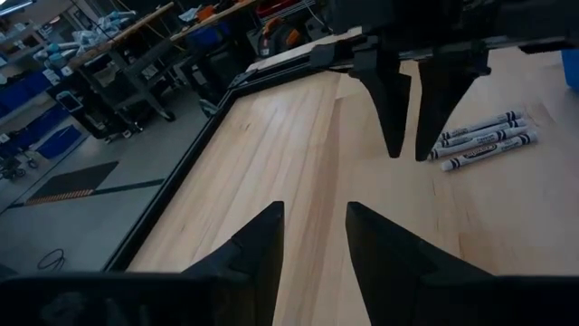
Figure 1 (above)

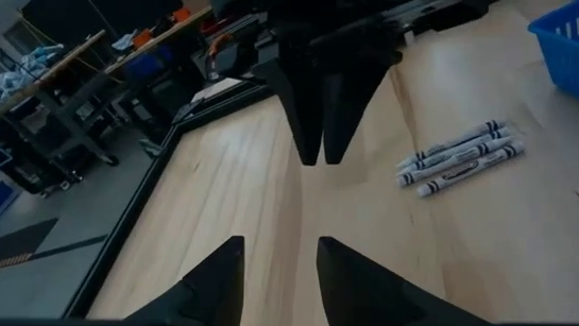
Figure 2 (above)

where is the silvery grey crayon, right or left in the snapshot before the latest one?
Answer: Right.
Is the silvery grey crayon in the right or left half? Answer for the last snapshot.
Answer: Right.
